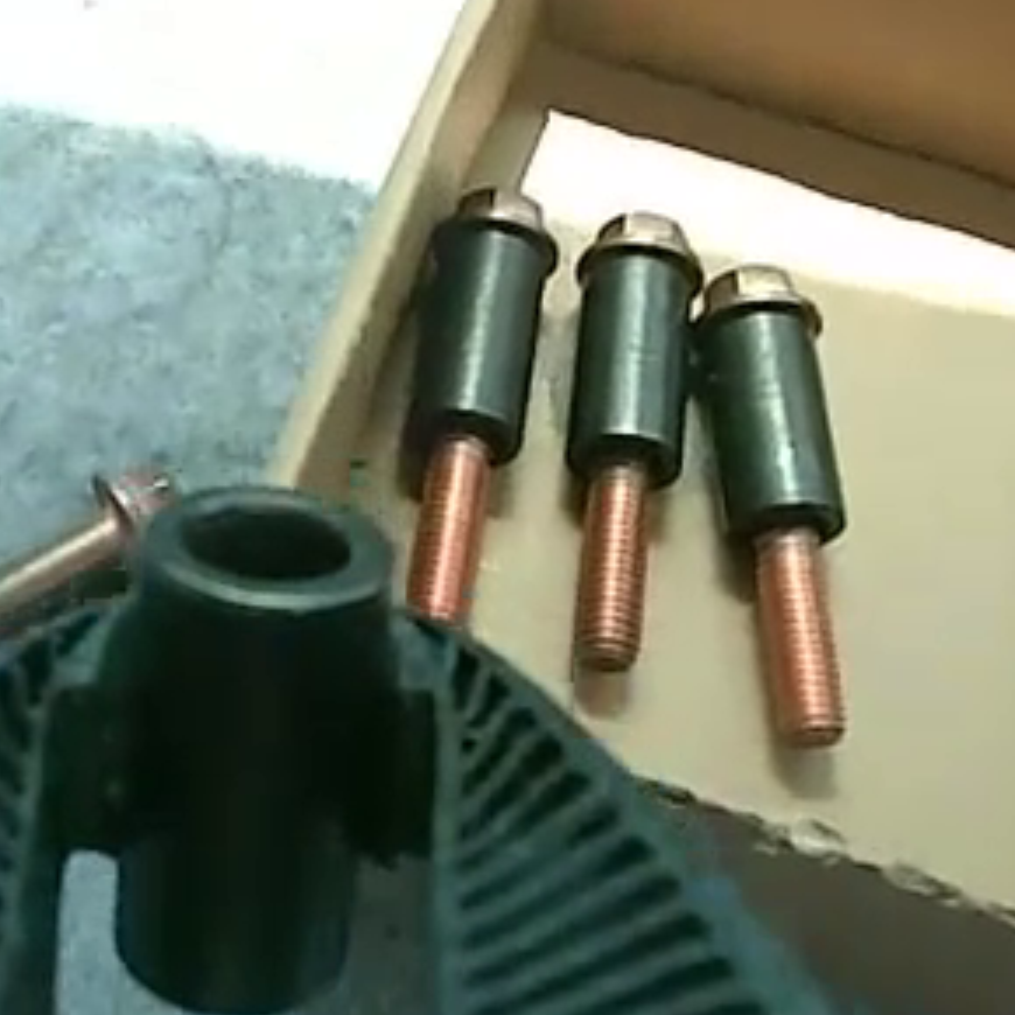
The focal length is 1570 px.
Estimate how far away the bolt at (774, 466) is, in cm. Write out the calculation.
True span ≈ 7.5 cm
Edge pixels: (749, 266), (810, 745)
Span in the image = sqrt((810 - 749)^2 + (745 - 266)^2) = 483 px
Distance from the camera = focal length * true span / span in the image = 1570 * 7.5 / 483 = 24.4 cm
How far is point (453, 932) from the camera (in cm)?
9.0
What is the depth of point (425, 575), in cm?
22.6
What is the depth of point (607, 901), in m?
0.092
